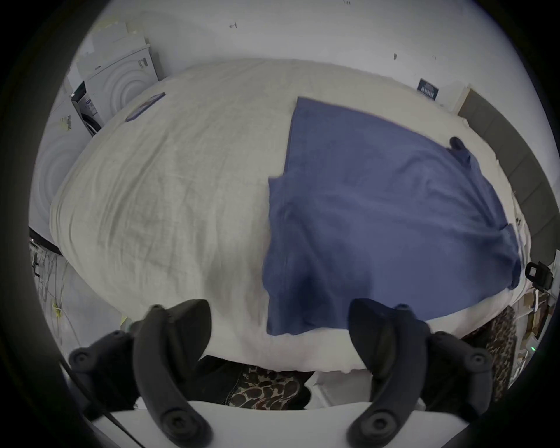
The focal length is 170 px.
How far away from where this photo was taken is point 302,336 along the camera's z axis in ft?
0.396

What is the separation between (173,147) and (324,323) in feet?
1.023

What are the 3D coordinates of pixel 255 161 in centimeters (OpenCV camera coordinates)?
(-3.1, -7.7, 19.2)

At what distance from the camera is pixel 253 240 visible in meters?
0.151

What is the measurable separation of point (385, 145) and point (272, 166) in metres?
0.193

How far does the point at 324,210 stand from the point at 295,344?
0.420ft

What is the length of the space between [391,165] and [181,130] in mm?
353

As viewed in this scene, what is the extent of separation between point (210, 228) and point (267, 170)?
3.62 inches

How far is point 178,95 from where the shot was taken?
1.104ft

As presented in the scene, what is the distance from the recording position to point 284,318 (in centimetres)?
12.2

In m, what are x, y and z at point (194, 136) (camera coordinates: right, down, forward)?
(-0.139, -0.143, 0.221)

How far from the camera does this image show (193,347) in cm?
6.3

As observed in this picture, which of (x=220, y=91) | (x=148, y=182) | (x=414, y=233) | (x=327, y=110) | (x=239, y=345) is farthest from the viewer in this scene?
(x=220, y=91)

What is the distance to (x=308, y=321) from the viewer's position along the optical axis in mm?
124

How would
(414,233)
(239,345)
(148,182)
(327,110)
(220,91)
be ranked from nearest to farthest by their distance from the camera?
(239,345) → (414,233) → (148,182) → (327,110) → (220,91)

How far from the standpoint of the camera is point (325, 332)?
0.121 metres

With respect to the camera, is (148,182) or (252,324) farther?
(148,182)

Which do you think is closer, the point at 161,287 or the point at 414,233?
the point at 161,287

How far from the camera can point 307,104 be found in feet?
0.861

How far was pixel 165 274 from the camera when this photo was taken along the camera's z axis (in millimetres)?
135

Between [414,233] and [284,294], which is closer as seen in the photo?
[284,294]

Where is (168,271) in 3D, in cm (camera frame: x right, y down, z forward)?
(-11.2, 4.7, 13.6)

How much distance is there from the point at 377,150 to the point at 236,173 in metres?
0.209
